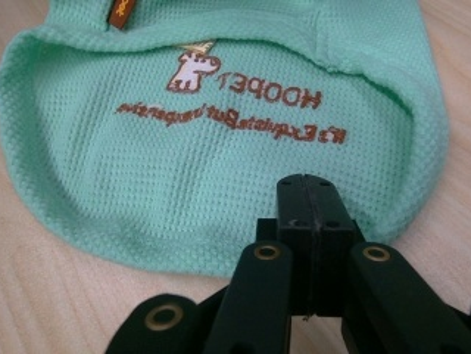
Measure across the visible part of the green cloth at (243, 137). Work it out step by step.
True size ≈ 17.4 cm
Edges: (0, 137), (446, 137)
Size in the image = 446 - 0 = 446 px
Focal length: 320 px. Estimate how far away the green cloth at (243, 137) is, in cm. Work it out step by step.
Distance from the camera = focal length * true size / size in the image = 320 * 17.4 / 446 = 12.5 cm
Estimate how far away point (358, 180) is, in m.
0.101
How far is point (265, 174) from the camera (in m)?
0.104
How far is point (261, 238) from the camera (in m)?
0.081
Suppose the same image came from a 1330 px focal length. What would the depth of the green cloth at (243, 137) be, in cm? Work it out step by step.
Distance from the camera = focal length * true size / size in the image = 1330 * 17.4 / 446 = 51.9 cm
